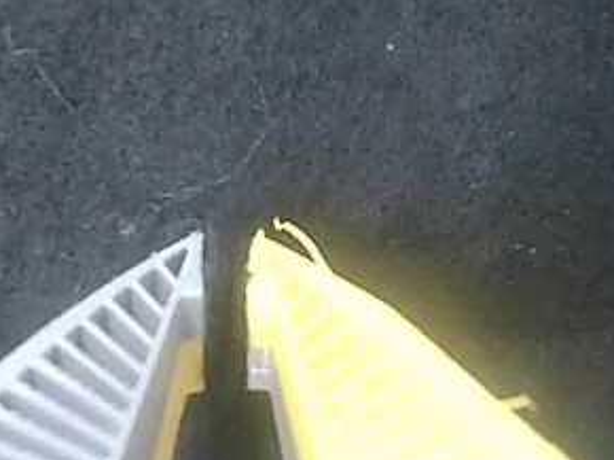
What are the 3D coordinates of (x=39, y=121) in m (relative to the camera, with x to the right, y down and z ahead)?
(-0.042, -0.017, 0.151)

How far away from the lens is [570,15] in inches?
5.73

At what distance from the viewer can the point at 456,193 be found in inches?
5.83

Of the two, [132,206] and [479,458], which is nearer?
[479,458]

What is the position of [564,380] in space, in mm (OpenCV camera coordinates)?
(39, 22, 149)

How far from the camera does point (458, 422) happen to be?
9.5 centimetres

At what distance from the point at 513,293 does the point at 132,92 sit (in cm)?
6.7

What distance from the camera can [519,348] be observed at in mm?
149

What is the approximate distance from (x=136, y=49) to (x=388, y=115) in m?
0.041

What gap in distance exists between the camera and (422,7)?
147 mm

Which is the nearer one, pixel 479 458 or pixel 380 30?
pixel 479 458

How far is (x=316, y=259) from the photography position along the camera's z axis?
0.149 metres

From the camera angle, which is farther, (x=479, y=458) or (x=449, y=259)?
(x=449, y=259)

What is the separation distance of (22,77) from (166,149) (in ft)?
0.084

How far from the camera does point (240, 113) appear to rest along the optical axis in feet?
0.490

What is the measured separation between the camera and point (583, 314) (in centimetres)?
14.8

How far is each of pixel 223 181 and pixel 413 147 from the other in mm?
30

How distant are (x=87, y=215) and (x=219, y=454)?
42mm

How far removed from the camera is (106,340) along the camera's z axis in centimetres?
11.1

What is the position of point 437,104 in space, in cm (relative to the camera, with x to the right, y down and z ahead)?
(2.0, -1.9, 14.7)
